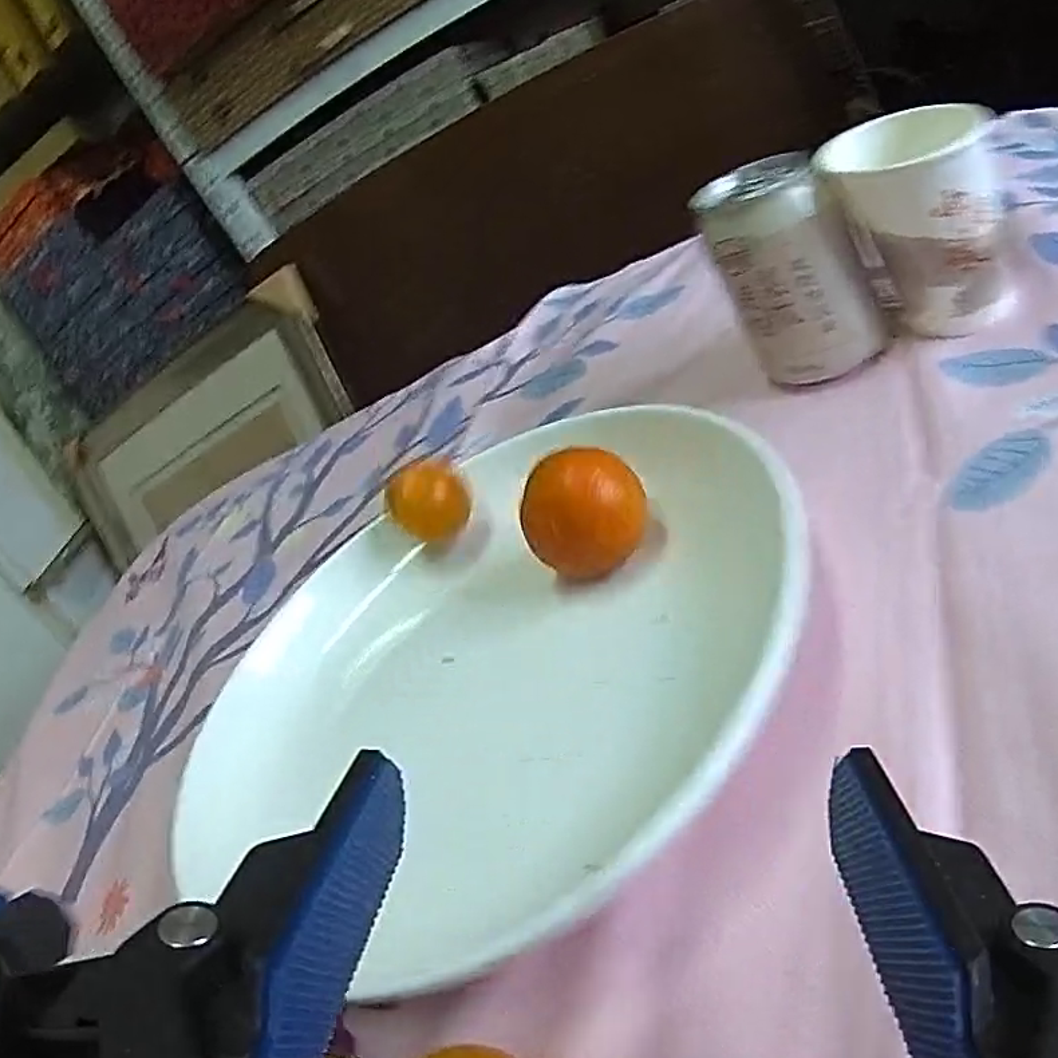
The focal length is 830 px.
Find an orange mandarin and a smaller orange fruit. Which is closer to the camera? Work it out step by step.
Orange mandarin: at (583, 510), depth ≈ 30.1 cm
Smaller orange fruit: at (429, 500), depth ≈ 35.5 cm
Compare the depths: 30.1 < 35.5
Closer to the camera: orange mandarin
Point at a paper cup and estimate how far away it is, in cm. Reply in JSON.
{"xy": [924, 218], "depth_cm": 28.4}
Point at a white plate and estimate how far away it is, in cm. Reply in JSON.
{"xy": [509, 794], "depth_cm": 25.1}
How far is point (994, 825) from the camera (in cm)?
17.0
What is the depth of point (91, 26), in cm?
89.3
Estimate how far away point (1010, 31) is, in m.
0.771
